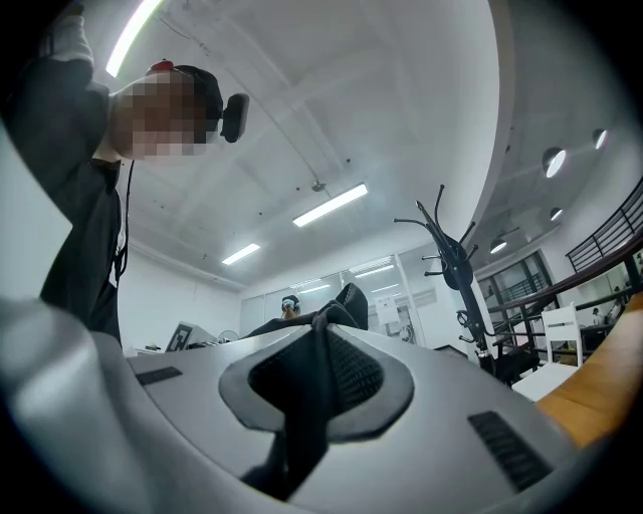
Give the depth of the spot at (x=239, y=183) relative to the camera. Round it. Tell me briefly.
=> 8 feet from the camera.
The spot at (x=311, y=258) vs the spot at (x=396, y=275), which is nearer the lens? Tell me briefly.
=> Looks like the spot at (x=396, y=275).
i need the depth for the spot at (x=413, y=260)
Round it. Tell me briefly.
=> It's 8 feet away.
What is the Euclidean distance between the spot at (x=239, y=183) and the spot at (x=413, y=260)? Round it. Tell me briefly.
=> 12 feet
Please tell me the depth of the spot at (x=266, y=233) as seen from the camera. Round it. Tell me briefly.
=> It's about 12 feet away.
